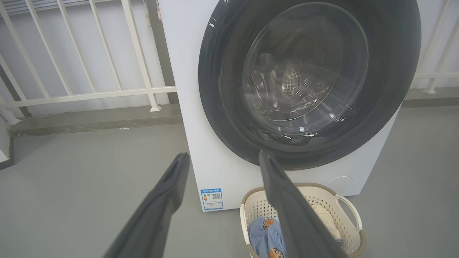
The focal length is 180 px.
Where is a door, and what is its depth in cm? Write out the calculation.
Position in the image: (222, 89)
Edge pixels: (198, 85), (410, 85)
Apparent size = 410 - 198 = 212 px
Physical size ≈ 47.9 cm
Distance from the camera = focal length * physical size / apparent size = 180 * 47.9 / 212 = 40.7 cm
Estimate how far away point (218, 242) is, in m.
0.547
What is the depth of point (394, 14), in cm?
32.8
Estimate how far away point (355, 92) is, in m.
0.446
